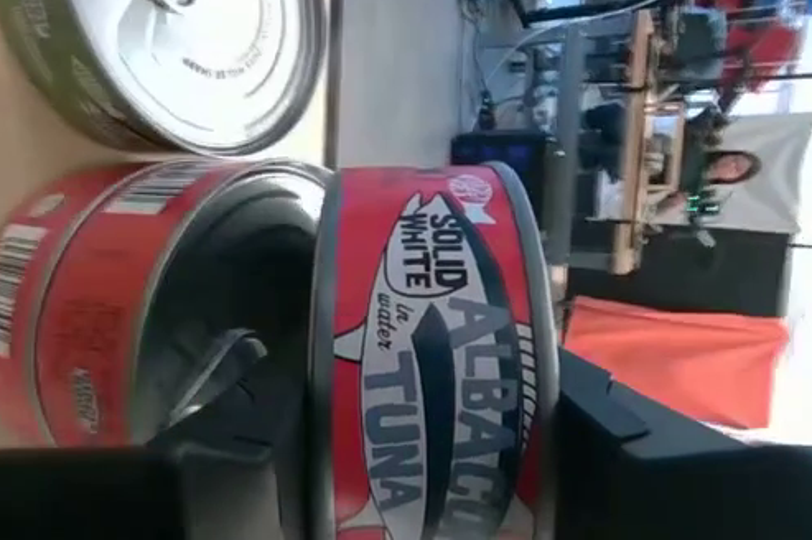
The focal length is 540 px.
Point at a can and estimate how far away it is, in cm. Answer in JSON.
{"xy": [165, 37], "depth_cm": 11.7}
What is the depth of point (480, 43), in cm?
287.2
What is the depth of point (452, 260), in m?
0.08
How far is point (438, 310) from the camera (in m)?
0.08
